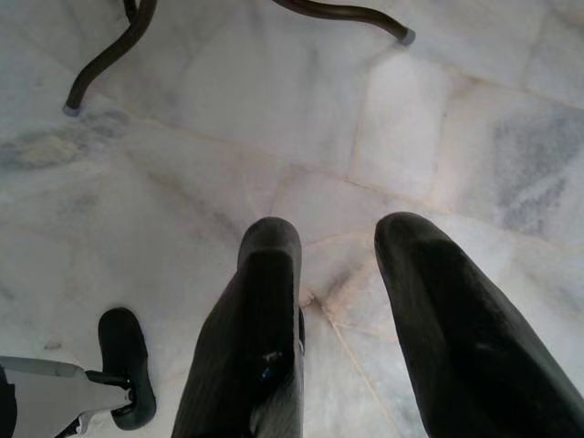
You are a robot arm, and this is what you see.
How far is pixel <231, 122> from the floor at <455, 118>?
Answer: approx. 40.3 cm
i need the depth for pixel <231, 122>
Answer: approx. 66.4 cm
Say how far pixel <135, 173> is from pixel <512, 131>.
Answer: approx. 67.7 cm
So how far away from us is the floor at <455, 118> in this picture?
Answer: approx. 65.9 cm
